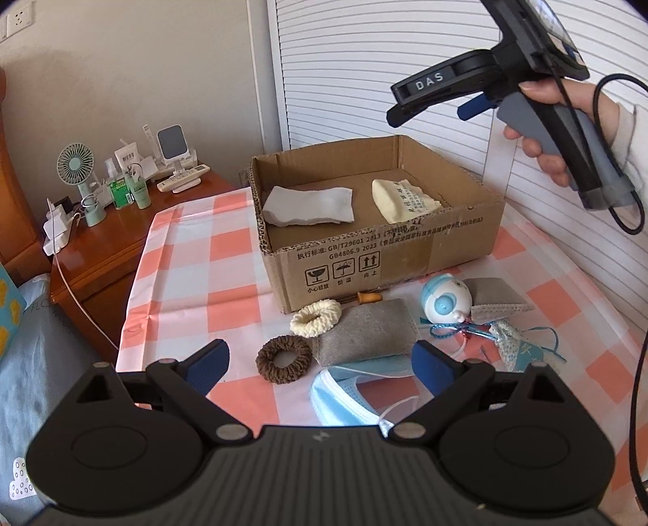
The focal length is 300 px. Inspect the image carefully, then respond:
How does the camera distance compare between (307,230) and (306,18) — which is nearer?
(307,230)

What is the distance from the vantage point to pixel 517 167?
0.41m

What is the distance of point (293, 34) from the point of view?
2.270ft

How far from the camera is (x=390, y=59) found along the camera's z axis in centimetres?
52.8

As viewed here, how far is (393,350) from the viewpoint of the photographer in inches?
9.09

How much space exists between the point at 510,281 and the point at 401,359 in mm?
174

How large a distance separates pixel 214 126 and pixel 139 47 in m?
0.39

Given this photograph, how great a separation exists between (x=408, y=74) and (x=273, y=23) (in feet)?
1.77

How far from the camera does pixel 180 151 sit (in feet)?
2.07

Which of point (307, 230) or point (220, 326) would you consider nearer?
point (220, 326)

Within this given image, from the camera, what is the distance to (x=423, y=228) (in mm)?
260

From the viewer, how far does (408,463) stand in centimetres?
4.7

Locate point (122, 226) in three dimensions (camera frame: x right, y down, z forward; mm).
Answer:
(-434, -100, 557)

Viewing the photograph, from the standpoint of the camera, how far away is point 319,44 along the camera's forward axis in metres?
0.65

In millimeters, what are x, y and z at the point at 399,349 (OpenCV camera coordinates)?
(64, 62, 231)

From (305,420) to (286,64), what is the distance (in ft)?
3.20

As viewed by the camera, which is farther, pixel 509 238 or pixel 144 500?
pixel 509 238
